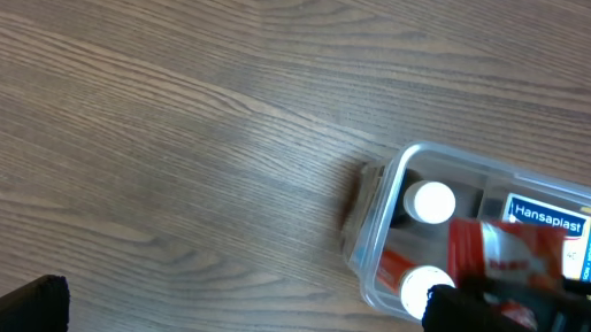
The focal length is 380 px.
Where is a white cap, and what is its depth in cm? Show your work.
Location: (429, 200)
Opposite edges: (404, 202), (454, 202)
Size in the image = 454 - 404 = 50 px
Actual size ~ 3.6 cm
Distance from the camera = focal length * actual size / size in the image = 380 * 3.6 / 50 = 27.4 cm
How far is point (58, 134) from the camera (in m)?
0.365
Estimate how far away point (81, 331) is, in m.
0.360
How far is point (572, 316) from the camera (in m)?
0.174
